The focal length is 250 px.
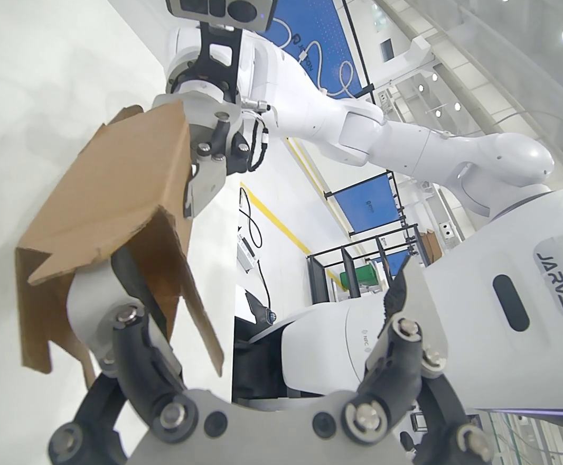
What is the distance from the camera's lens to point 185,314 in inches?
13.94

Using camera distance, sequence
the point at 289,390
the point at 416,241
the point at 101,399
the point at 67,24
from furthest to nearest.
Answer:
the point at 416,241 > the point at 289,390 > the point at 67,24 > the point at 101,399

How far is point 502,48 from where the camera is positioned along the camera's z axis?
3392mm

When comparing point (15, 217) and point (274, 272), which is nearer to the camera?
point (15, 217)

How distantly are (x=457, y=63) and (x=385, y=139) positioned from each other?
5.12m

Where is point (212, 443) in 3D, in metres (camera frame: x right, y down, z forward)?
(-0.015, 0.045, 0.049)

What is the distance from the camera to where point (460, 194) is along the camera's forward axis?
0.48 m

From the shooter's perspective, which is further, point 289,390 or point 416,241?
point 416,241

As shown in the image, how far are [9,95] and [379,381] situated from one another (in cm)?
38.9

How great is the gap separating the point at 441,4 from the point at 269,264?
17.000 feet

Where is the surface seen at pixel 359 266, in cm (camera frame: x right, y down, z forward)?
(106.0, 45.8, 346.1)

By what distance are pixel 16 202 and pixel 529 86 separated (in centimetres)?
492.4

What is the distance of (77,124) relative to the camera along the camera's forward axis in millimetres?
294

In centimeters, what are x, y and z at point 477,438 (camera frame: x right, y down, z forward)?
(5.2, 5.4, 6.0)

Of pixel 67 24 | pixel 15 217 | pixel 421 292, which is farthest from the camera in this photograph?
pixel 67 24

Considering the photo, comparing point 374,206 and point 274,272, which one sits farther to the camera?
point 374,206

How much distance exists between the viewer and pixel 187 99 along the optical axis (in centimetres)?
20.4

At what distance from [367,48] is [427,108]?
155.5cm

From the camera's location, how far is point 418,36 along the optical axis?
428.4 centimetres

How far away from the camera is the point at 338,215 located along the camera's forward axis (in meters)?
4.38

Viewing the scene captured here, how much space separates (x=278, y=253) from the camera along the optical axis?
2.12 metres

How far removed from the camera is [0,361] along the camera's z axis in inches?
6.48

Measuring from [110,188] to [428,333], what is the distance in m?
0.14
